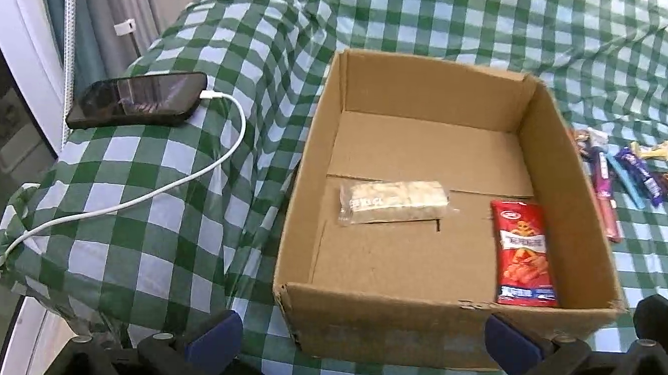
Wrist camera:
To grasp the pale cracker pack, what opening width is needed (cm)? Answer: 4.4 centimeters
From the camera's point of view, is the open cardboard box or the red snack packet farther away? Answer: The red snack packet
The black phone at (x=136, y=99) and the red snack packet at (x=523, y=252): distance (cm)? Answer: 42.8 centimeters
Tell me the actual length of the pale cracker pack. Use cm. Answer: 11.5 centimeters
